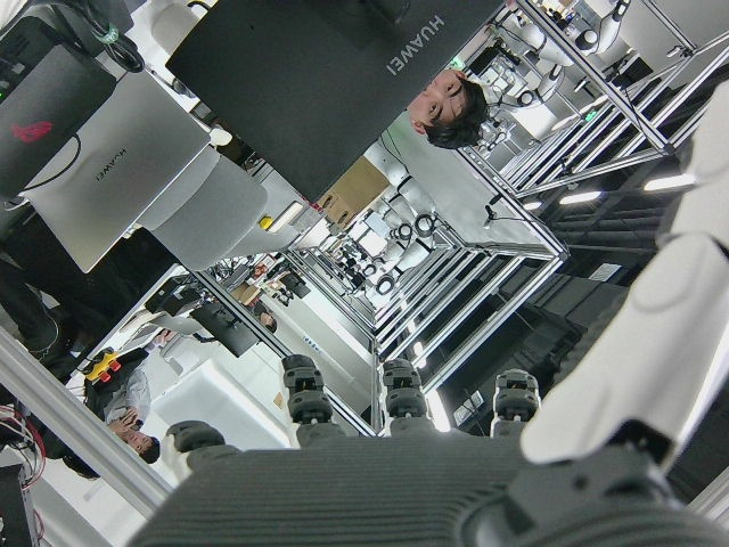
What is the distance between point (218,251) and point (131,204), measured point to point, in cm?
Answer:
115.9 cm
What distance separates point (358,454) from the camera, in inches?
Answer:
3.6 in
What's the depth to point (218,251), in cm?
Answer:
203.5 cm
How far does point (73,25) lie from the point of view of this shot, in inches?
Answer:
27.0 in
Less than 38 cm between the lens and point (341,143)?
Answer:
no
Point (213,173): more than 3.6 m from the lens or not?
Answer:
no
